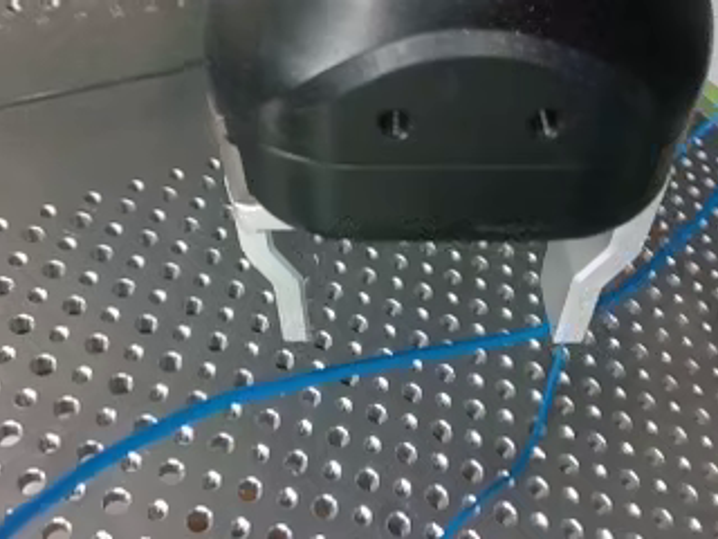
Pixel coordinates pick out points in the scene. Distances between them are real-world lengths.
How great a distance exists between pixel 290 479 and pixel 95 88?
0.225 m

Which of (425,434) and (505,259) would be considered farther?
(505,259)

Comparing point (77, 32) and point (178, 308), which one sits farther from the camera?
point (77, 32)

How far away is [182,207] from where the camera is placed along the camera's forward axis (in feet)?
1.051

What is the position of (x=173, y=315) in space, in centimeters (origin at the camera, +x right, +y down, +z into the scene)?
(-7.6, 1.9, 28.3)

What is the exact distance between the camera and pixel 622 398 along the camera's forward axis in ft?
1.041

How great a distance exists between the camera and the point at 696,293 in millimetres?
374

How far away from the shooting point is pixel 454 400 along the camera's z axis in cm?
29.1

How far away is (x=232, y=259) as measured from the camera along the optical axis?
0.309 metres

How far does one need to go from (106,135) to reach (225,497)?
7.39 inches

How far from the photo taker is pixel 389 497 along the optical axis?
257 millimetres

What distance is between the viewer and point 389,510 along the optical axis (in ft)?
0.833

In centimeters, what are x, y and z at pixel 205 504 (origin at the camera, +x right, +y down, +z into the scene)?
(-5.4, 8.2, 23.9)

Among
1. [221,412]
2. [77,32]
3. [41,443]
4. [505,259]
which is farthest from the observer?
[77,32]

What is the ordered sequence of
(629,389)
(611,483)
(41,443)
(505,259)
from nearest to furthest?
(41,443)
(611,483)
(629,389)
(505,259)

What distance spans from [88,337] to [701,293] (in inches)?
12.38

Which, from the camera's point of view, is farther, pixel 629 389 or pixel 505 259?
pixel 505 259

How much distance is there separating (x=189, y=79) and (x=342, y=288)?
0.153m

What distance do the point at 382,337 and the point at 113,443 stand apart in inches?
4.64

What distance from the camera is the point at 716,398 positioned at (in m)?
0.332

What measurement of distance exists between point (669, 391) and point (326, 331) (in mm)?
170

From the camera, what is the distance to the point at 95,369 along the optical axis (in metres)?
0.260

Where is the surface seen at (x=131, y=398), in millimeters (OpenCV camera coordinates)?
(-85, 48, 257)
